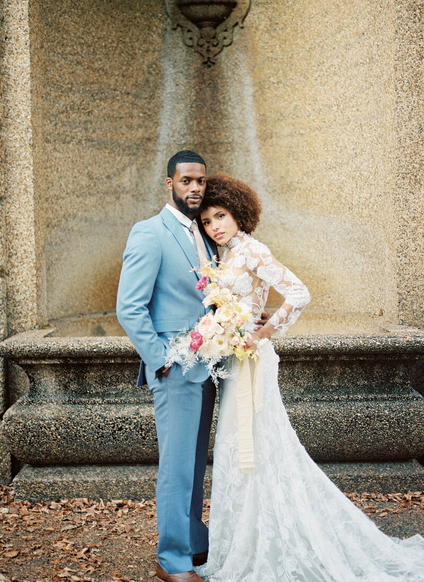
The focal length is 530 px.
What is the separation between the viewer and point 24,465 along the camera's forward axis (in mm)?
3938

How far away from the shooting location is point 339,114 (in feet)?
16.6

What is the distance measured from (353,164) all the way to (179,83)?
223 centimetres

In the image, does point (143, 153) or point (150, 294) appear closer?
point (150, 294)

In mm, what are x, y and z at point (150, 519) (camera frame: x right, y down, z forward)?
(-399, 1475, 3416)

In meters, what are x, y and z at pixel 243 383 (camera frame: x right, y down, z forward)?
(0.15, 0.44, 2.50)

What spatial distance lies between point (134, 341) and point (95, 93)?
3.75 meters

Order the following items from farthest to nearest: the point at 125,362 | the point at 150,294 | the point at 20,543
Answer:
the point at 125,362
the point at 20,543
the point at 150,294

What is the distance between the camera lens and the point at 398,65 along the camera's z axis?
4.09 meters

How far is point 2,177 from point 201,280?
243 centimetres

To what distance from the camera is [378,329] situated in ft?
13.8

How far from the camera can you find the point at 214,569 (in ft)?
8.45

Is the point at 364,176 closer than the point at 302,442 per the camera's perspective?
No

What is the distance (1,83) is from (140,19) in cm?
221

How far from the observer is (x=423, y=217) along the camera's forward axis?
4.11 meters

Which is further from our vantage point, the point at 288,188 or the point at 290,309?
the point at 288,188

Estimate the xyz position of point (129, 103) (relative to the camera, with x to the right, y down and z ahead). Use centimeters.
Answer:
(-88, -199, 562)

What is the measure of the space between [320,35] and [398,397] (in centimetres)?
355

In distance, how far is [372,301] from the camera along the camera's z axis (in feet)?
15.7

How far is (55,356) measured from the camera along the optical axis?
3689 millimetres

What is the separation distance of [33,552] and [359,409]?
88.7 inches

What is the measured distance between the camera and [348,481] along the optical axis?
144 inches

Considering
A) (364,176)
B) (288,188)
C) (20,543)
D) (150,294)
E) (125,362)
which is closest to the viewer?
(150,294)
